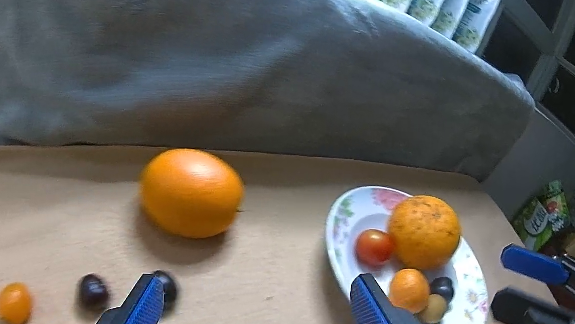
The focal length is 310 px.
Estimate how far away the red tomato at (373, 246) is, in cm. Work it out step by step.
Physical size ≈ 3.1 cm
Opposite edges: (368, 265), (379, 230)
Size in the image = √((379 - 368)² + (265 - 230)²) = 37 px
Distance from the camera = focal length × physical size / size in the image = 310 × 3.1 / 37 = 26.0 cm
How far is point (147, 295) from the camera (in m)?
0.100
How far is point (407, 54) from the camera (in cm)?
25.8
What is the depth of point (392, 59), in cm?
25.8
